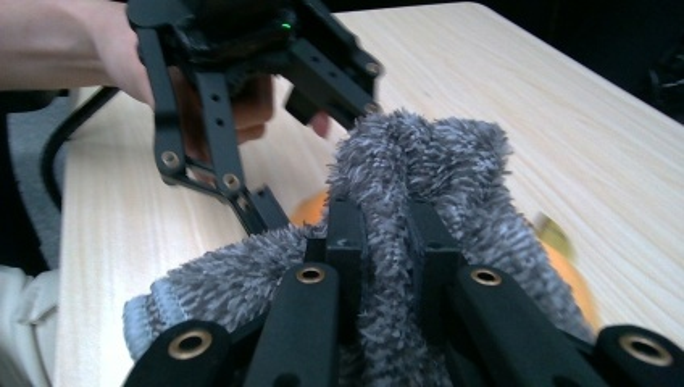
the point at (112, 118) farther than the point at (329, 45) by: 149 millimeters
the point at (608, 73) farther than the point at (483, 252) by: 1319 millimeters
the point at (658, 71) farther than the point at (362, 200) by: 1270 millimeters
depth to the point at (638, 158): 346 millimeters
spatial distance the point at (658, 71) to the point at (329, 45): 1770 millimeters
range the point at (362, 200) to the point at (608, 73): 1775 millimeters
